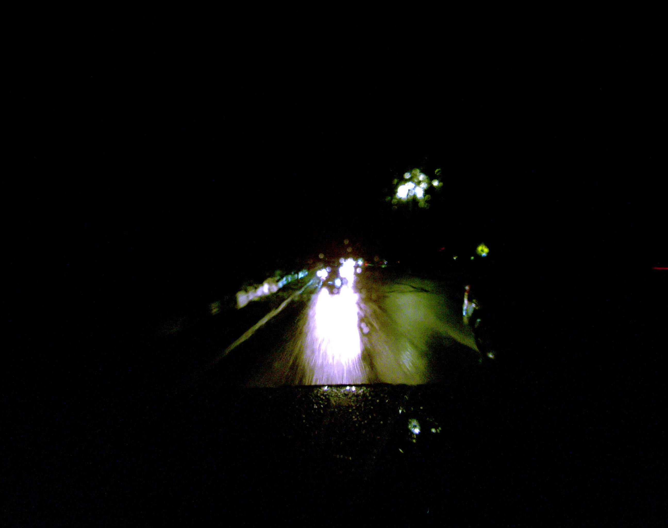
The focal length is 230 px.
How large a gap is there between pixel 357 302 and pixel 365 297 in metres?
1.22

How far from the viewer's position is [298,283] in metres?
15.0

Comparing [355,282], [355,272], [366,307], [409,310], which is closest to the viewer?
[409,310]

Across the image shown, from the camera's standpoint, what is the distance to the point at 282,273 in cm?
1303

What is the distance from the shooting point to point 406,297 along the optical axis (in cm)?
1030

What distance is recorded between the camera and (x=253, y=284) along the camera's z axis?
8375 millimetres

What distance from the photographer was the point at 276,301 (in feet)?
30.1

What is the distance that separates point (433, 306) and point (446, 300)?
136cm

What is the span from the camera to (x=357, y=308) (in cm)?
823

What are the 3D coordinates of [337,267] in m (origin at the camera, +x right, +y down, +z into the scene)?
(0.13, 0.08, 16.56)

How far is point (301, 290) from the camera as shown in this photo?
518 inches

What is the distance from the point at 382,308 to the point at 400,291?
14.7 ft

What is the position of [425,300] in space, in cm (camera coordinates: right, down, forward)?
(366, 140, 953)

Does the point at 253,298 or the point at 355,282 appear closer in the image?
the point at 253,298

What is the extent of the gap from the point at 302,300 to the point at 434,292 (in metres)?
6.56

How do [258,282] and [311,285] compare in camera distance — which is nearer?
[258,282]

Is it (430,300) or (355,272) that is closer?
(430,300)

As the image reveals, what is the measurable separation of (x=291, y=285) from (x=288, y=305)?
5.49 meters

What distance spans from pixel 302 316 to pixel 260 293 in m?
2.38

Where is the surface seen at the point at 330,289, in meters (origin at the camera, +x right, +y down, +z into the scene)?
(-0.32, 1.42, 14.57)

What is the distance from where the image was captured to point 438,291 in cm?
1205

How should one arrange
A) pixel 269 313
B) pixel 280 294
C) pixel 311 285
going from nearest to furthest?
pixel 269 313 → pixel 280 294 → pixel 311 285

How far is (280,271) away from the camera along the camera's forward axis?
12579 millimetres
